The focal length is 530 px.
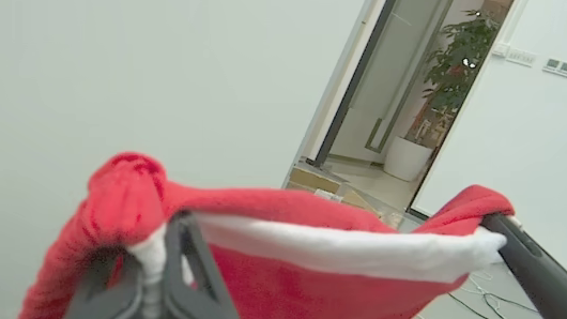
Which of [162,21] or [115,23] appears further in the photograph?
[162,21]

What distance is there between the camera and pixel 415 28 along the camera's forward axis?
14.836ft

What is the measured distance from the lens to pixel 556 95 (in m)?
3.84

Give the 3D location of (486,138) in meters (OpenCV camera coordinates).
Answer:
(1.317, -0.128, 4.026)

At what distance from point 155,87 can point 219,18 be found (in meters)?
0.17

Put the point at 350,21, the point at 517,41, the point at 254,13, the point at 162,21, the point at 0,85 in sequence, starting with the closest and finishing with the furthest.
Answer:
the point at 0,85 → the point at 162,21 → the point at 254,13 → the point at 350,21 → the point at 517,41

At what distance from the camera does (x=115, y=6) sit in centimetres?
76.5

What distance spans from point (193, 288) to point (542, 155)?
13.543ft

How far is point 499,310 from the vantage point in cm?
254.9

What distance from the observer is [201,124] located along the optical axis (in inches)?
40.19

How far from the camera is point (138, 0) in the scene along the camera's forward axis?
79.7 cm

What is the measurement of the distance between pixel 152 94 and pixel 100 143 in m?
0.13

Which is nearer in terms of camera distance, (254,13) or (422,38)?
(254,13)

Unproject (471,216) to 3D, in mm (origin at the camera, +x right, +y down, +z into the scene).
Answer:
(87, 28, 281)

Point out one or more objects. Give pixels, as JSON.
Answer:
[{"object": "doorway", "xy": [455, 32]}, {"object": "garment", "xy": [294, 301]}]

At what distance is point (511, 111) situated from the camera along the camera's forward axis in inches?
155.01

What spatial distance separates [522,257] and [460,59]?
4.15 meters

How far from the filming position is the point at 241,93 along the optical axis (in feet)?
3.55
